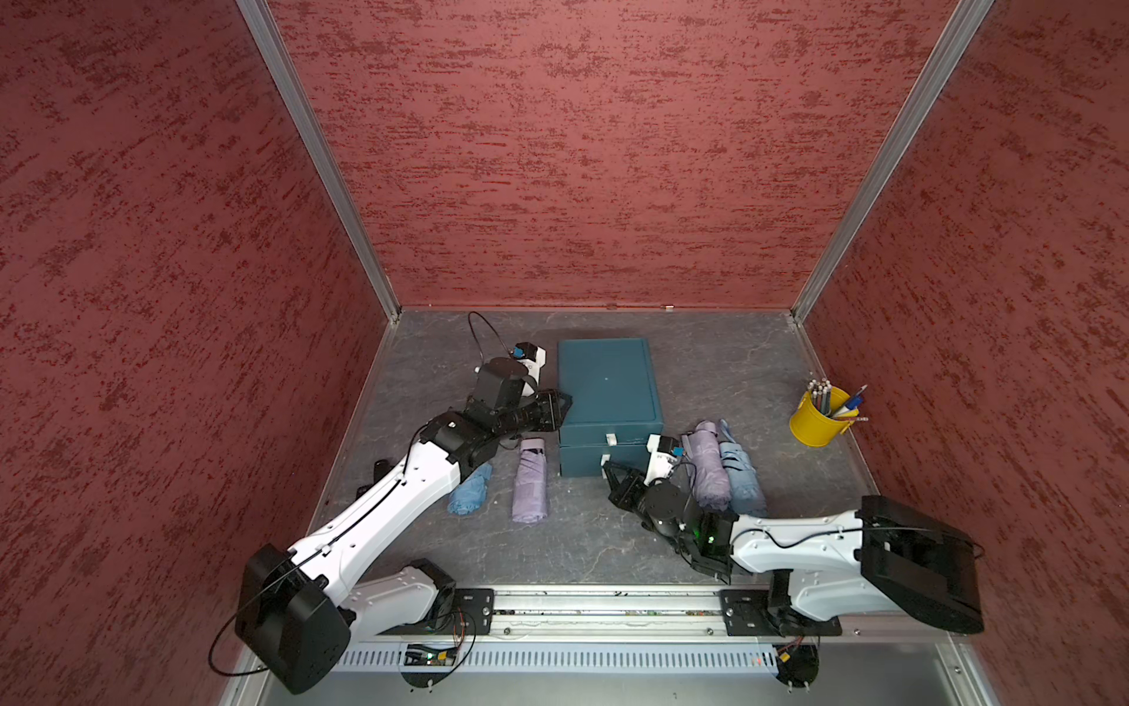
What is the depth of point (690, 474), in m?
0.910
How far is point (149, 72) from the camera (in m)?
0.557
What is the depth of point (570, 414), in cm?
76.0
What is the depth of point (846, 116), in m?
0.859
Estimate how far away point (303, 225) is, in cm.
86.5
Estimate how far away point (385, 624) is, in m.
0.554
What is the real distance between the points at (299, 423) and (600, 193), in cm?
80.5
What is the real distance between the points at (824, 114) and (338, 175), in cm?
103.4
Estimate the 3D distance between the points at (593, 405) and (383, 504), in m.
0.397
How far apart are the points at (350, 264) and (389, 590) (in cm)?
79.9
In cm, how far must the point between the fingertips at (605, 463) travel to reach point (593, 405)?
12.4
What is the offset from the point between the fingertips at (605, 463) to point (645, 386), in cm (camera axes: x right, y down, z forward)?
7.4, -14.7, -0.4
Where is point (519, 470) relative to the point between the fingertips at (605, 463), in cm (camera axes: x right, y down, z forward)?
-17.7, 4.0, 9.3
